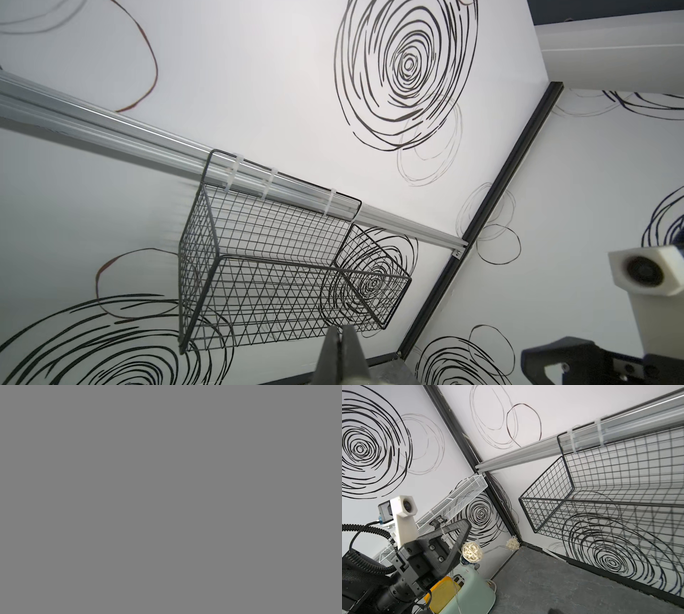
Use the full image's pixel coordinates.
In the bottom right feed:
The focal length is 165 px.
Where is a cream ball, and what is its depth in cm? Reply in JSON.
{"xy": [473, 551], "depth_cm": 24.1}
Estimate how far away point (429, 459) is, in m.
0.635
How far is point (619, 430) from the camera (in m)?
0.264
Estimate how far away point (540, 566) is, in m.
0.678
